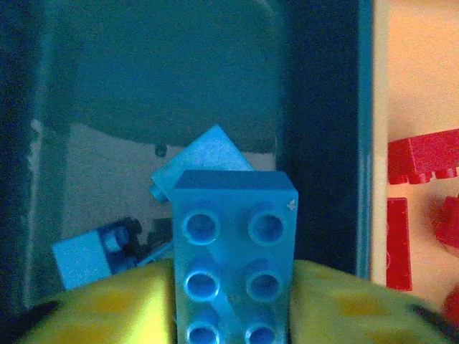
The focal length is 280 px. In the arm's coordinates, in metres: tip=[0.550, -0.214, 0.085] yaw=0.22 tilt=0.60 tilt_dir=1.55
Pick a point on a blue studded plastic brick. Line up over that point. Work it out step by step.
Blue studded plastic brick: pixel (231, 244)
Going straight down, the gripper lands at: (233, 274)
Error right in the image ≈ -0.004 m
Error up in the image ≈ 0.012 m
Image right, in the arm's axes = (cos(yaw), sin(yaw)) = (cos(0.22), sin(0.22)) = (0.976, 0.218)
Image up, in the arm's axes = (-sin(yaw), cos(yaw)) = (-0.218, 0.976)
Move = error right * image right + error up * image up = -0.004 * (0.976, 0.218) + 0.012 * (-0.218, 0.976) = (-0.007, 0.011) m
Target = tip + move = (0.550, -0.214) + (-0.007, 0.011) = (0.543, -0.203) m
Length of the move = sqrt((-0.007)^2 + 0.011^2) = 0.013 m
Lined up before moving (within 0.02 m)? 0.013 < 0.02, so yes
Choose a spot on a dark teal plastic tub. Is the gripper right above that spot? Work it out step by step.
Dark teal plastic tub: pixel (165, 64)
Going straight down, the gripper lands at: (233, 274)
Error right in the image ≈ -0.031 m
Error up in the image ≈ 0.101 m
Image right, in the arm's axes = (cos(yaw), sin(yaw)) = (cos(0.22), sin(0.22)) = (0.976, 0.218)
Image up, in the arm's axes = (-sin(yaw), cos(yaw)) = (-0.218, 0.976)
Move = error right * image right + error up * image up = -0.031 * (0.976, 0.218) + 0.101 * (-0.218, 0.976) = (-0.052, 0.092) m
Target = tip + move = (0.550, -0.214) + (-0.052, 0.092) = (0.498, -0.122) m
Length of the move = sqrt((-0.052)^2 + 0.092^2) = 0.106 m
Lined up (within 0.02 m)? 0.106 >= 0.02, so no
